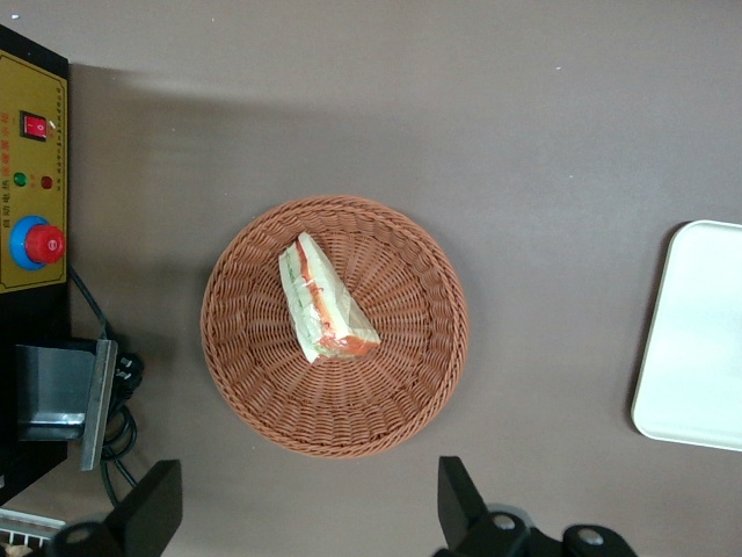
**Question:** Tell me how wide the round reddish-brown basket is.
**Answer:** 29.2cm.

**Question:** I want to know how far the red stop button is from the camera.
**Answer:** 46.8cm.

**Question:** how far is it the cream tray located at (700, 349) to the sandwich located at (324, 303)
**Answer:** 45.0cm.

